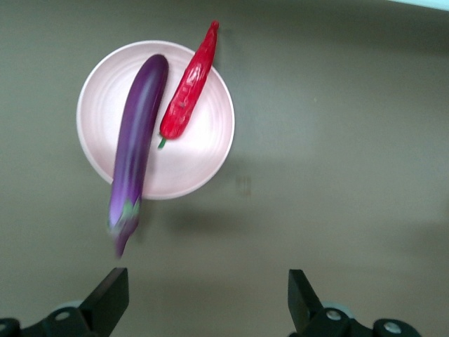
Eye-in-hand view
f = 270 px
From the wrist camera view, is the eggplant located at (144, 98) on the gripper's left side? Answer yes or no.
yes
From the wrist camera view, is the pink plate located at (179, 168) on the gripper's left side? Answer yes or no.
yes
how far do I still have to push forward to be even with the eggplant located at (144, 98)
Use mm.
around 172 millimetres
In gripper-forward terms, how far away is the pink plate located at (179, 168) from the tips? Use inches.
around 8.5 inches
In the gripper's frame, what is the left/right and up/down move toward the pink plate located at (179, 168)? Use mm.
left by 54 millimetres, then up by 48 millimetres
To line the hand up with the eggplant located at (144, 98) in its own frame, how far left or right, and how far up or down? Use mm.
left by 89 millimetres, then up by 135 millimetres
